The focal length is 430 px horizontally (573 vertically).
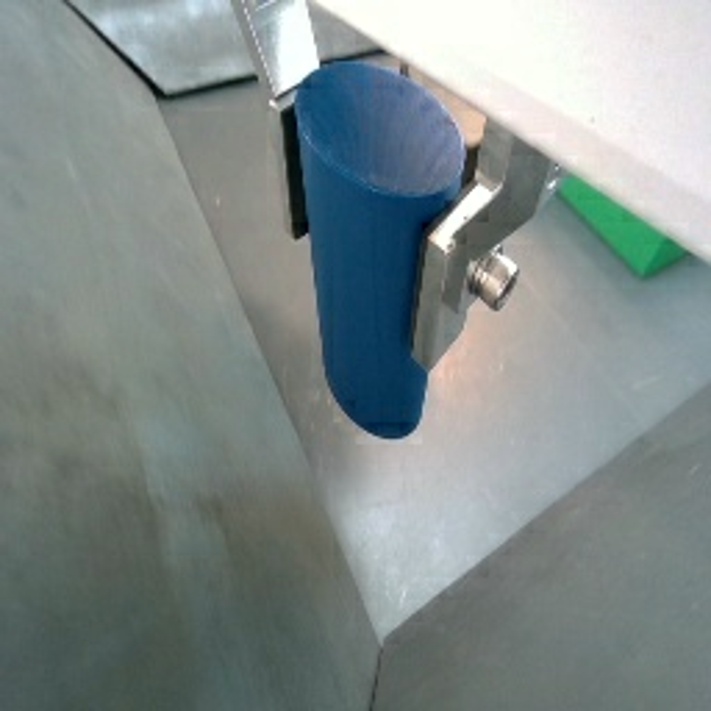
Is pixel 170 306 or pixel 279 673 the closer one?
pixel 279 673

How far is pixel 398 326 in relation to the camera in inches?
5.48

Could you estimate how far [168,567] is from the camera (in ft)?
0.56

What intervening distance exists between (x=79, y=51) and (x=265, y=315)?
0.28 meters

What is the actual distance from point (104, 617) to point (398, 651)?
150 mm

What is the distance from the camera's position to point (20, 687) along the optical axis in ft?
0.39

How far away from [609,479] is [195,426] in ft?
0.89

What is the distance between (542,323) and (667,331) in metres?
0.12

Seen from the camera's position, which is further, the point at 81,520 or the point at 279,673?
the point at 279,673

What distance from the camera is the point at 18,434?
15.8 cm

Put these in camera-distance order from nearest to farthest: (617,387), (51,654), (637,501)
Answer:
1. (51,654)
2. (637,501)
3. (617,387)

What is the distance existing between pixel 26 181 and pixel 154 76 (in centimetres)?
32.0

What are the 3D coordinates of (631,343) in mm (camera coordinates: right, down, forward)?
(251, -8, 379)

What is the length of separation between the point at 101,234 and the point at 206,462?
13.3 cm

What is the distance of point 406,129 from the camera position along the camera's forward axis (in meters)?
0.12

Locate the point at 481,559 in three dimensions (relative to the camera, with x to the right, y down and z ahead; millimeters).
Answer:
(86, 98, 275)

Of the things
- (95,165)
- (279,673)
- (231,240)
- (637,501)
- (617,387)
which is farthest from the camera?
(231,240)

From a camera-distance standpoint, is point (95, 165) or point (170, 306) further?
point (95, 165)

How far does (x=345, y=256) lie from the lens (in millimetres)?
126

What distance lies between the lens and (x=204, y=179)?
0.45 m

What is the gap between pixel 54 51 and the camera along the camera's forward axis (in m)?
0.37

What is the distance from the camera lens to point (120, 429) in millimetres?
194

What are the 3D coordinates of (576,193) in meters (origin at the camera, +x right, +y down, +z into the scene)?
(0.245, -0.130, 0.461)
